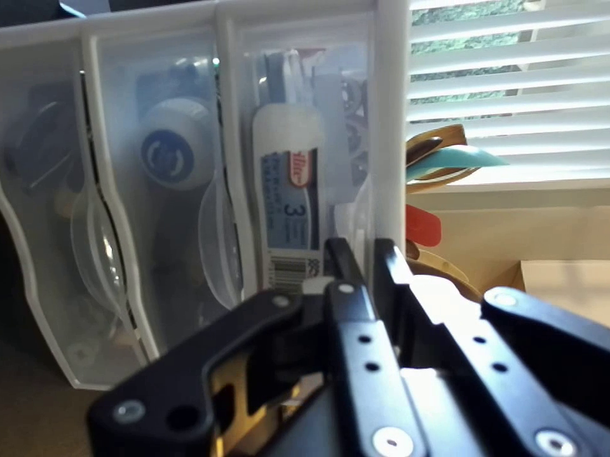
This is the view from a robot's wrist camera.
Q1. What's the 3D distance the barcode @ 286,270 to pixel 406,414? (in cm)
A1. They're about 10.4 cm apart.

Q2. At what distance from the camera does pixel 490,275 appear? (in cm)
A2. 180.4 cm or so.

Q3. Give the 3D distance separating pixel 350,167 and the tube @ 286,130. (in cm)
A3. Estimated: 2.6 cm.

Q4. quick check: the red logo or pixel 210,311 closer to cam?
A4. The red logo is nearer the lens.

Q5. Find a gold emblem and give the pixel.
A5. There isn't a gold emblem in this view.

